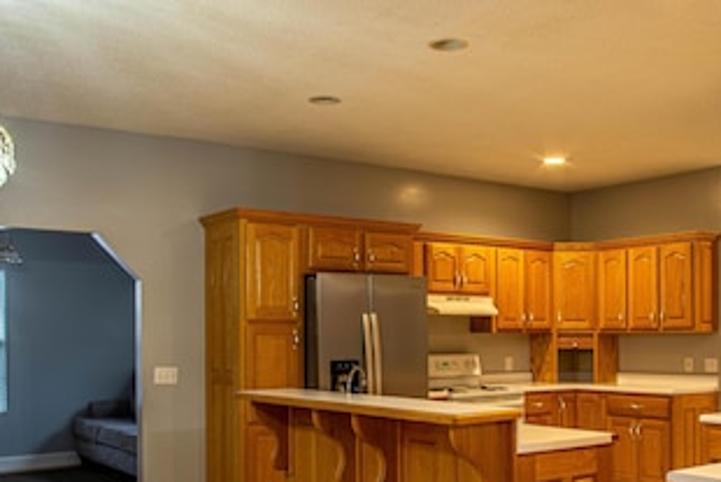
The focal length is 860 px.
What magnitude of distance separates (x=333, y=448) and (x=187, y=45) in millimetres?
2071

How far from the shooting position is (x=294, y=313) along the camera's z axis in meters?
5.77

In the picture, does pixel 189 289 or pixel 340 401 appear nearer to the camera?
pixel 340 401

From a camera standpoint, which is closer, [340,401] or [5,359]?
[340,401]

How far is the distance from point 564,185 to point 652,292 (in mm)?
1406

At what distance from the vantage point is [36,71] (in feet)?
15.3

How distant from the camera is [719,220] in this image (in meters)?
6.92

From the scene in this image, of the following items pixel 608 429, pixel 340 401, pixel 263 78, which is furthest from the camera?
pixel 608 429

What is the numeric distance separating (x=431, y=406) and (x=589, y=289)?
4455mm

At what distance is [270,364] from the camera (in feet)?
18.6

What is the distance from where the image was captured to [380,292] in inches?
237

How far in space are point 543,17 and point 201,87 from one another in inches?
79.1

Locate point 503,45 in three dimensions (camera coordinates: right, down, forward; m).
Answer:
(0.69, -0.92, 4.19)

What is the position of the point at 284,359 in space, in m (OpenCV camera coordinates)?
(-0.50, 0.80, 5.75)

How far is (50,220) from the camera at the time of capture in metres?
5.67

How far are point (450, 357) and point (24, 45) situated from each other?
4217 millimetres

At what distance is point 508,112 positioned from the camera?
543 centimetres

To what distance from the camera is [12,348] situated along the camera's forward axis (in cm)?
930

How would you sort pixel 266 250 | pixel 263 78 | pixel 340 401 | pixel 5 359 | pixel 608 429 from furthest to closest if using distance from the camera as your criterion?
pixel 5 359 → pixel 608 429 → pixel 266 250 → pixel 263 78 → pixel 340 401

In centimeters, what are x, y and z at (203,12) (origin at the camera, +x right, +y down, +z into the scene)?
(-66, -96, 384)

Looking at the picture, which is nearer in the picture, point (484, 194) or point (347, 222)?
point (347, 222)

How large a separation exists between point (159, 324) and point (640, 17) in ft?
12.1

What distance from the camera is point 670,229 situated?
7.32 metres
